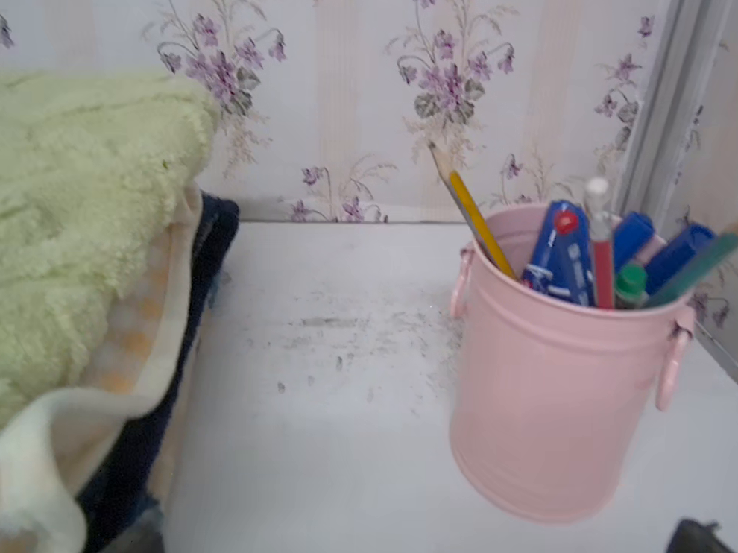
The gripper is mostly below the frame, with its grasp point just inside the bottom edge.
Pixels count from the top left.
<question>Quick one: lateral offset from the jaws to the bucket seen at (553, 389)? Give it in metres.</question>
<answer>0.059 m right.</answer>
<question>How far forward, along the gripper's axis, is the bucket seen at (553, 389) from the tips of the jaws? Give it in metres.</question>
<answer>0.099 m.</answer>
